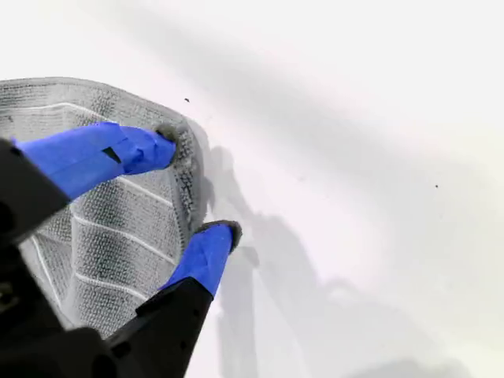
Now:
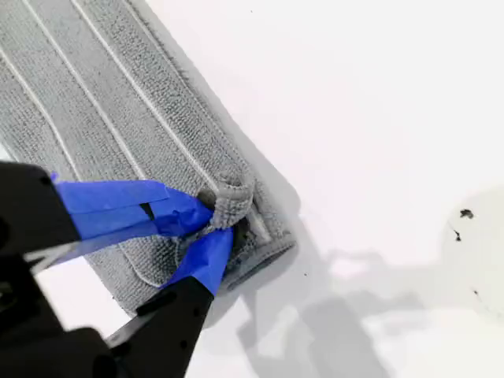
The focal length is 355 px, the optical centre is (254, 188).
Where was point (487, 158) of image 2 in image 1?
out of view
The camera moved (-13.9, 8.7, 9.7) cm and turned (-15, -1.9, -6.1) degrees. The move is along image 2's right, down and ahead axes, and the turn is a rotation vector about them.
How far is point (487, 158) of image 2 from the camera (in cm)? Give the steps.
Same point in image 1: out of view, so can't triangulate
Depth ~ 12.7 cm
